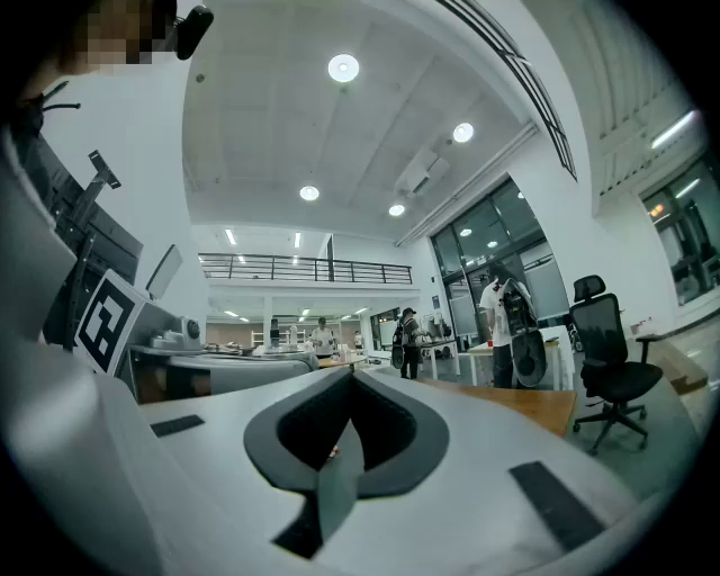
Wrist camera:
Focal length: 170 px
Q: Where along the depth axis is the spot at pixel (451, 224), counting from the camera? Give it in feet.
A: 17.2
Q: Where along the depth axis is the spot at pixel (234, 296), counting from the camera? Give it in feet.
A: 13.6
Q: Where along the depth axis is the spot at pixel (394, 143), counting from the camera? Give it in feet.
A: 12.4
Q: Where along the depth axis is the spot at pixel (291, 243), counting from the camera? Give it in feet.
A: 23.6
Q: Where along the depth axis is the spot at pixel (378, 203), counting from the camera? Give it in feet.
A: 19.2
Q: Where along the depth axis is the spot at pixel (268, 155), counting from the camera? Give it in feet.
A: 12.2
